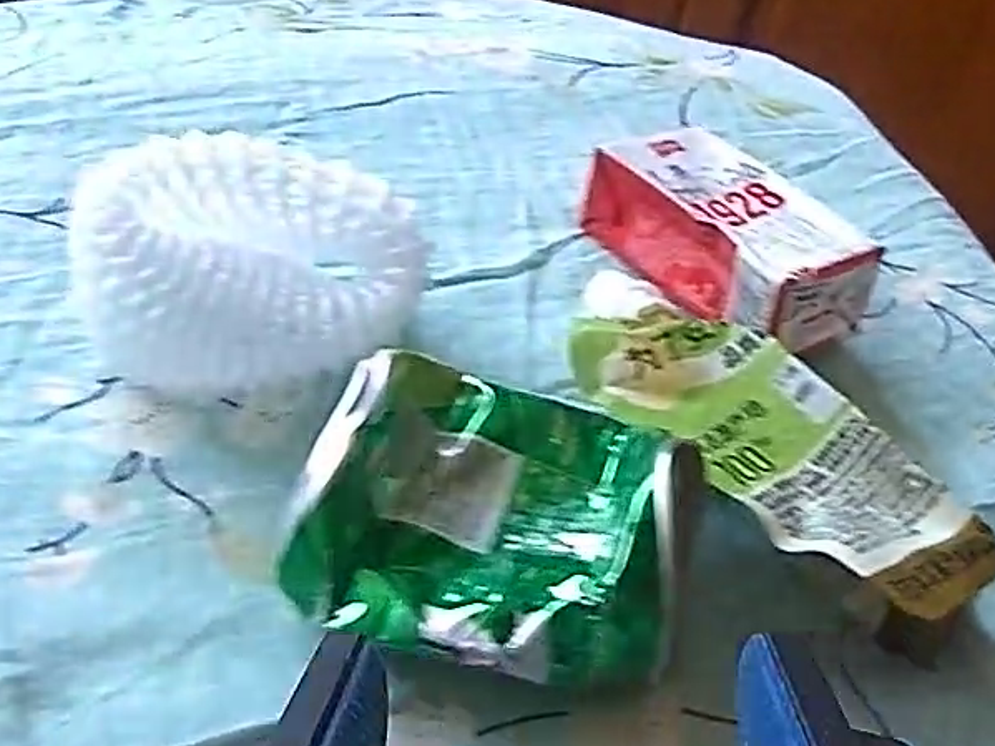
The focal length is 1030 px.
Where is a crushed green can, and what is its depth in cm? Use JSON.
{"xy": [467, 520], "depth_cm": 20.8}
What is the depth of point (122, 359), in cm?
22.4
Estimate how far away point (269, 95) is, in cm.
34.9
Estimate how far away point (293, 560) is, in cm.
19.0
